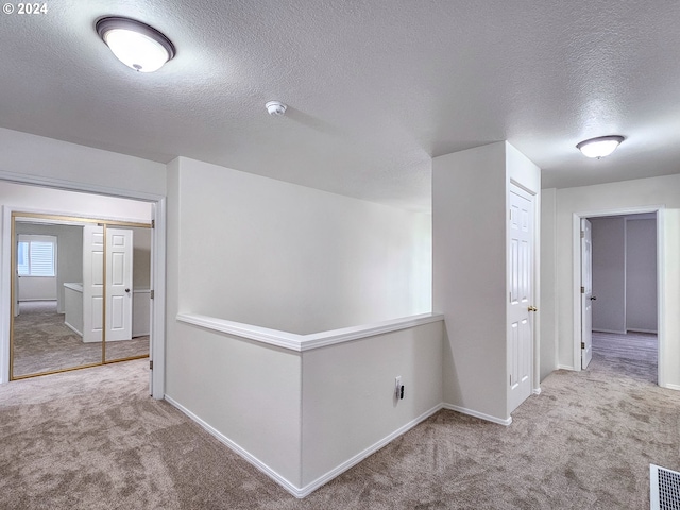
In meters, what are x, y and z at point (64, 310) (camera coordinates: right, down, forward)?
(-5.88, 1.19, 7.39)

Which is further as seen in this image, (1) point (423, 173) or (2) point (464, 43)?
(1) point (423, 173)

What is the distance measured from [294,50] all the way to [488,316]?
240 centimetres

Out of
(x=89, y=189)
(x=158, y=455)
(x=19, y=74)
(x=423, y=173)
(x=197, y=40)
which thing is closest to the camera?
(x=197, y=40)

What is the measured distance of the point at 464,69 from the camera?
179 cm

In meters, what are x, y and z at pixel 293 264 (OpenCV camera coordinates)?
(-0.56, 0.11, 4.23)

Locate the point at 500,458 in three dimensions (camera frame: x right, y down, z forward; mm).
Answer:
(1065, 1346, 2293)

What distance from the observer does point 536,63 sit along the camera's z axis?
5.69ft

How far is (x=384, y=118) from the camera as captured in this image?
7.91ft

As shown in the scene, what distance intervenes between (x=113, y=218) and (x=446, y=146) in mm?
4393

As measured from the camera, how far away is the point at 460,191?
3.08 m

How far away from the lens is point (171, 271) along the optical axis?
10.8 feet

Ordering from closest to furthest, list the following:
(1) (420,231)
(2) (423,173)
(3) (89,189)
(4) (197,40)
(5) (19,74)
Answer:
(4) (197,40)
(5) (19,74)
(3) (89,189)
(2) (423,173)
(1) (420,231)

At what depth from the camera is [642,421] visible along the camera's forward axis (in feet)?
9.41

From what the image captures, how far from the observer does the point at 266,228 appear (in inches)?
154

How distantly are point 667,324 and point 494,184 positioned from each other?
2.81m

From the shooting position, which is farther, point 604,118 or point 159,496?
point 604,118

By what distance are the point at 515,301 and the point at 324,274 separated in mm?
2393

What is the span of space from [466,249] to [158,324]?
2978mm

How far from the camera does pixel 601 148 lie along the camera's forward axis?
8.82 ft

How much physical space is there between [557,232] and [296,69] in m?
4.09

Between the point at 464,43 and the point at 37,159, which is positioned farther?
the point at 37,159

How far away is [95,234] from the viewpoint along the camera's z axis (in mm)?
5016
